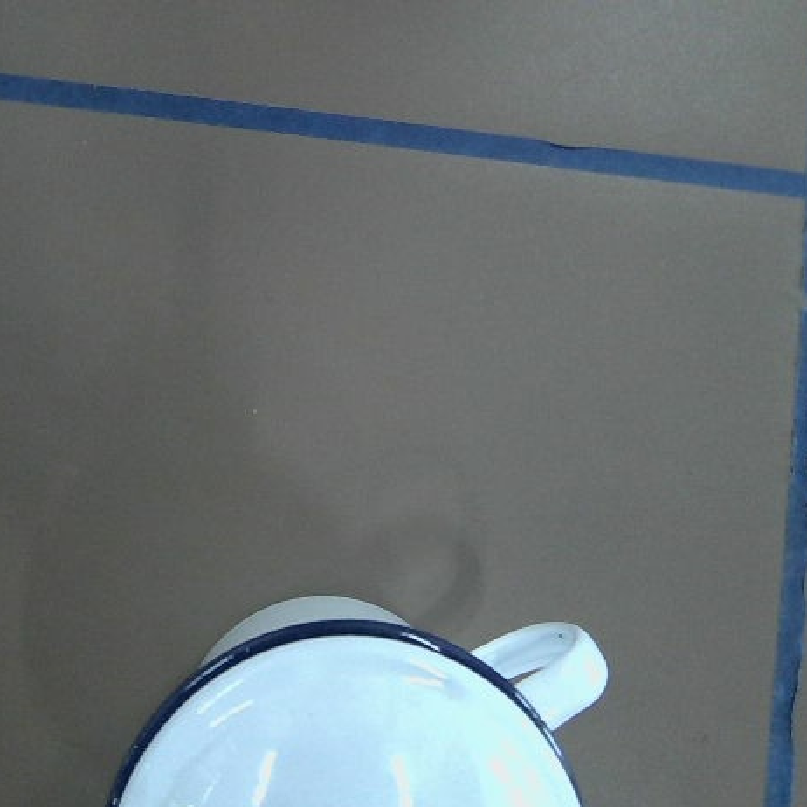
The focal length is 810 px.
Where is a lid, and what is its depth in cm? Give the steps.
Position in the image: (365, 729)
Endpoints: (145, 729), (545, 729)
Size in pixels = 545 - 145 = 400 px
Real size ≈ 8.9 cm
Distance from the camera = focal length * real size / size in pixels = 810 * 8.9 / 400 = 18.0 cm
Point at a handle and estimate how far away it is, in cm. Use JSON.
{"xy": [568, 668], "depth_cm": 21.7}
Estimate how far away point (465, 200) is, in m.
0.294
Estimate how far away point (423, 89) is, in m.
0.297
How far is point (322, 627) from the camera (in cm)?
18.3
